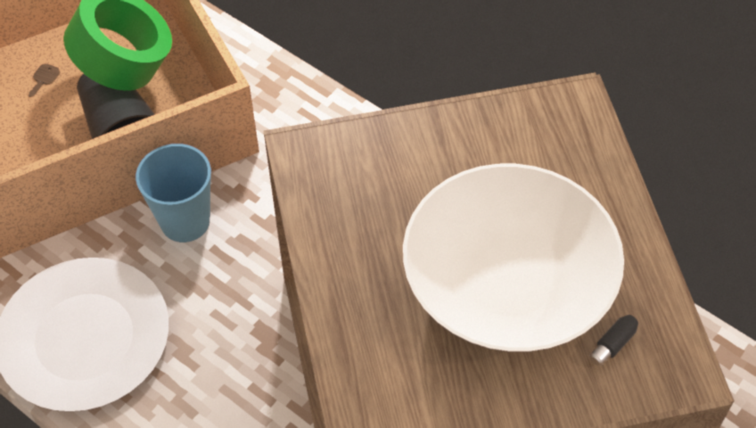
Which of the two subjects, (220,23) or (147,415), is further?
(220,23)

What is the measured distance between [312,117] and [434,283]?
1.623 ft

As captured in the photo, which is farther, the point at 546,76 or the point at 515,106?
the point at 546,76

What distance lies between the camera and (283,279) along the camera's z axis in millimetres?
1317

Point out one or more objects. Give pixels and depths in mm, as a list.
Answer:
- cup [177, 183]: 1351 mm
- plate [82, 333]: 1283 mm

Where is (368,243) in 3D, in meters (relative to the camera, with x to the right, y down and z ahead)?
(-0.008, 0.025, 1.036)

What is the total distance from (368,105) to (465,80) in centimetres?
104.4

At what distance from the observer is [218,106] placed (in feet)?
4.331

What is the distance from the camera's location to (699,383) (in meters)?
0.962

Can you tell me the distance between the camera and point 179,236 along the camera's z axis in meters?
1.336

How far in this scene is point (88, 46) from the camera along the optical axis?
1.335 meters

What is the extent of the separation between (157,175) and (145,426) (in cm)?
27.3

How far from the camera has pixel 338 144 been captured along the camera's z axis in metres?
1.095

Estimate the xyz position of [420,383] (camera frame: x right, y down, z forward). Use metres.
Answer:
(0.033, 0.133, 0.964)

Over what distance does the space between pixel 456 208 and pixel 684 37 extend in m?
1.644

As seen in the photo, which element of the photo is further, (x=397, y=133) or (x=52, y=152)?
(x=52, y=152)

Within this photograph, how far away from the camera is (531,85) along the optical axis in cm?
113.0

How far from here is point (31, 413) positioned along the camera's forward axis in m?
1.239
